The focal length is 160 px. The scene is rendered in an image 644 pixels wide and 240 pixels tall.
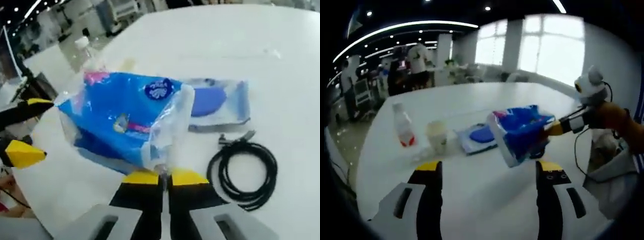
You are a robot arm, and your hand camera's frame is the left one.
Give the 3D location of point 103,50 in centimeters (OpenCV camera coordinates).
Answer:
(-27.6, -32.6, 68.3)

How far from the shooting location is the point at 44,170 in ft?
1.055

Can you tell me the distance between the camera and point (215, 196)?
7.6cm

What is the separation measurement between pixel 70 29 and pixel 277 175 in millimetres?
5946

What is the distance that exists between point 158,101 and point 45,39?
5.573 meters

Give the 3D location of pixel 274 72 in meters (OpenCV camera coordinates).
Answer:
(0.271, -0.103, 0.295)

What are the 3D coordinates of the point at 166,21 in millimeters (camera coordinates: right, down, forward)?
(32, -496, 697)

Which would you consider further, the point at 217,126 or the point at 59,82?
the point at 59,82

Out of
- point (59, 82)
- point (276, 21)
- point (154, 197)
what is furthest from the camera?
point (59, 82)

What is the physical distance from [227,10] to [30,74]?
3.456 ft

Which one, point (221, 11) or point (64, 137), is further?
point (221, 11)

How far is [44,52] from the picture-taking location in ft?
4.924

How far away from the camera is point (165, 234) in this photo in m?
0.185

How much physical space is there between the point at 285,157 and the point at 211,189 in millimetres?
198

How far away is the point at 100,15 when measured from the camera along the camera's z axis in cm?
274.7

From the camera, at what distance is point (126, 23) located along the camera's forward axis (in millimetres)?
2634

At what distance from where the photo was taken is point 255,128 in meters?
0.240

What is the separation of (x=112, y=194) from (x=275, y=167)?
257 mm

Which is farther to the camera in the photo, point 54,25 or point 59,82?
point 54,25

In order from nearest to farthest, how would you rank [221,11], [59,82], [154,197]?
1. [154,197]
2. [221,11]
3. [59,82]

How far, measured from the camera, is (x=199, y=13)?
666 millimetres

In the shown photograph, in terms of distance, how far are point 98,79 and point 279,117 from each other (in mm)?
293

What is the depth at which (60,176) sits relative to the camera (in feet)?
0.978
